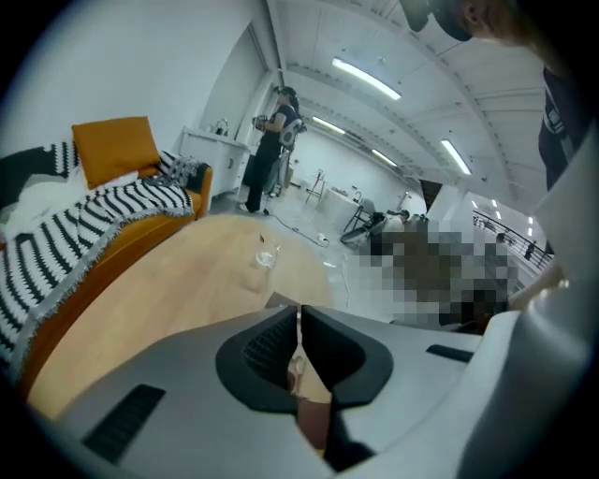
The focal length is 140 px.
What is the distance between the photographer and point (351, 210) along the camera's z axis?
2852 mm

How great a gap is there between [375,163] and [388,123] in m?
2.008

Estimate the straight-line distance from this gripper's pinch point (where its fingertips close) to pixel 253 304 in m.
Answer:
0.219

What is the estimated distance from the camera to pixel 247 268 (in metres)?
0.361

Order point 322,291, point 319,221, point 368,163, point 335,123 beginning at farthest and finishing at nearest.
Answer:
point 368,163
point 335,123
point 319,221
point 322,291

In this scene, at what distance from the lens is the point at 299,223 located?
2.325 metres

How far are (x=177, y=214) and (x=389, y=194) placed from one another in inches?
259.78

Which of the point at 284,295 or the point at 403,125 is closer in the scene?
the point at 284,295

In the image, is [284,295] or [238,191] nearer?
[284,295]

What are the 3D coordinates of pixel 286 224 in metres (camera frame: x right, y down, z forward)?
(-0.176, -0.180, 2.097)

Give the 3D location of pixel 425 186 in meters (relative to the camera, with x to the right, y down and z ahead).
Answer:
(5.441, -2.134, 4.749)

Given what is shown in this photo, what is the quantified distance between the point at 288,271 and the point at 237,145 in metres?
1.734

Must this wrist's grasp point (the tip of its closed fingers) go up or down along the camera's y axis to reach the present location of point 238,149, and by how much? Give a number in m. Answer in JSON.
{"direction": "up", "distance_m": 1.157}

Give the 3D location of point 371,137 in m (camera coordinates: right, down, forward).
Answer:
(2.562, -3.487, 4.143)

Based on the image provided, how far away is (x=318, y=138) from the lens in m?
4.471

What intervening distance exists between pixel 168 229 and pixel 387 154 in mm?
6435

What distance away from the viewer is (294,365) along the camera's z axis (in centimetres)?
19.7

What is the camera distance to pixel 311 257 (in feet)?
1.737

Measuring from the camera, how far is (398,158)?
173.02 inches

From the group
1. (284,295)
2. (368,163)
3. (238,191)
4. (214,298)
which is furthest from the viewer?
(368,163)

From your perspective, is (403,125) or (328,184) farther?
(328,184)

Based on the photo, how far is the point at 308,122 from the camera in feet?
13.890

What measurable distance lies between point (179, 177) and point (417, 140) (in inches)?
193.59

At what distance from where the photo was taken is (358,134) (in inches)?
163.21

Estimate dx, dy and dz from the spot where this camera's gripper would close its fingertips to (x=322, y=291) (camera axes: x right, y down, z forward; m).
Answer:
(0.060, 0.106, 0.281)

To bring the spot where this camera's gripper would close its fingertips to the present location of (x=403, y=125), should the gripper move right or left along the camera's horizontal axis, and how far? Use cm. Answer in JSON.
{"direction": "right", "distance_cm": 263.3}

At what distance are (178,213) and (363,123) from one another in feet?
17.700
